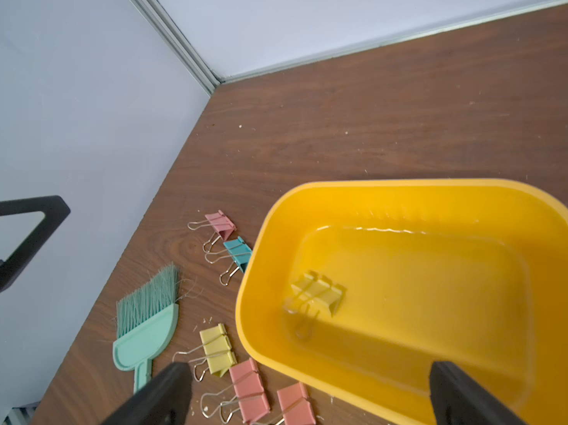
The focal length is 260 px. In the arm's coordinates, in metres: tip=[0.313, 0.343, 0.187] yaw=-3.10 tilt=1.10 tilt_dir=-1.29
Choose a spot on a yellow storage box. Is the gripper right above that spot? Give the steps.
Yellow storage box: pixel (438, 285)
Going straight down, the gripper lands at: (364, 394)
Gap right in the image ~ 0.065 m
Gap up in the image ~ 0.083 m
Image right, in the arm's axes = (cos(yaw), sin(yaw)) = (cos(-3.10), sin(-3.10)) = (-0.999, -0.042)
Image up, in the arm's axes = (-sin(yaw), cos(yaw)) = (0.042, -0.999)
Move = gap right * image right + gap up * image up = 0.065 * (-0.999, -0.042) + 0.083 * (0.042, -0.999) = (-0.061, -0.086) m
New position = tip + move = (0.313, 0.343) + (-0.061, -0.086) = (0.252, 0.257) m
Distance to move = sqrt((-0.061)**2 + (-0.086)**2) = 0.105 m
Lined up (within 0.02 m)? 0.105 >= 0.02, so no
